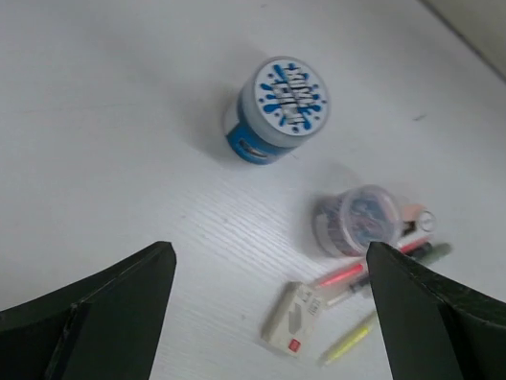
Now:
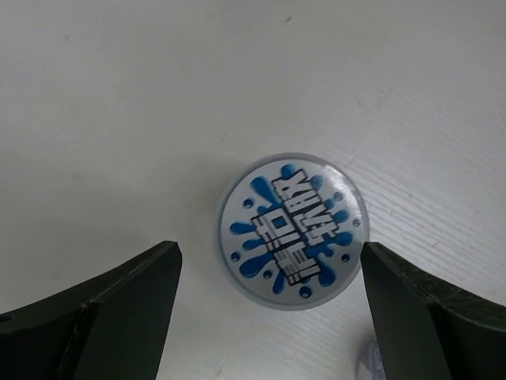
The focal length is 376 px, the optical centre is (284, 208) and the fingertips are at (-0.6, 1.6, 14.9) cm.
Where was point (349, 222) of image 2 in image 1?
[320, 100]
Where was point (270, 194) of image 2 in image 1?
[282, 74]
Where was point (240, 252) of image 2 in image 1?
[263, 99]
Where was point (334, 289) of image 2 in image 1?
[310, 133]
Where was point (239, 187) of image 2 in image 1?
[265, 67]
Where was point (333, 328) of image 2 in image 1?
[292, 198]
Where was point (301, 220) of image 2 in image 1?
[296, 92]
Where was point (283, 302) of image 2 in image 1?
[284, 133]
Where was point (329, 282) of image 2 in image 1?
[308, 128]
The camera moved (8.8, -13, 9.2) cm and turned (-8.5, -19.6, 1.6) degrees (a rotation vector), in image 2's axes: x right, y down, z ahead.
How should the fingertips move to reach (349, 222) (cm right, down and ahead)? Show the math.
Match in image 1: (320, 100)
Lens distortion: small
Corrected for the turn = (320, 100) rotated by (8.5, 19.6, -1.6) degrees = (462, 18)
Shift in y = 18 - 222 = -204 px
Pixels from centre = 18 - 208 = -190 px
Depth = (focal length × move down - pixels from centre × move ahead) / shift = (376 × (-13) - (-190) × 9.2) / (-204) = (-4888 - (-1748)) / (-204) = -3140 / (-204) = 15.4 cm
Right of the camera = (x - centre x) × depth / focal length = (349 - 284) × 15.4 / 376 = 2.7 cm
Down from the camera = (y - centre y) × depth / focal length = (222 - 208) × 15.4 / 376 = 0.6 cm
From the fingertips = (right, down, depth) - fingertips = (2.7, 0.6, 15.4) - (-0.6, 1.6, 14.9) = (3.3, -1.0, 0.5) cm
Would the fingertips close on that exact spot? maybe
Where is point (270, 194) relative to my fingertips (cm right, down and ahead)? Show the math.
Match in image 1: (282, 74)
Lens distortion: small
Corrected for the turn = (282, 74) rotated by (8.5, 19.6, -1.6) degrees = (415, -6)
Shift in y = -6 - 194 = -200 px
Pixels from centre = -6 - 208 = -214 px
Depth = (focal length × move down - pixels from centre × move ahead) / shift = (376 × (-13) - (-214) × 9.2) / (-200) = (-4888 - (-1968.8)) / (-200) = -2919.2 / (-200) = 14.6 cm
Right of the camera = (x - centre x) × depth / focal length = (270 - 284) × 14.6 / 376 = -0.5 cm
Down from the camera = (y - centre y) × depth / focal length = (194 - 208) × 14.6 / 376 = -0.5 cm
From the fingertips = (right, down, depth) - fingertips = (-0.5, -0.5, 14.6) - (-0.6, 1.6, 14.9) = (0.1, -2.1, -0.3) cm
Would the fingertips close on that exact spot? maybe
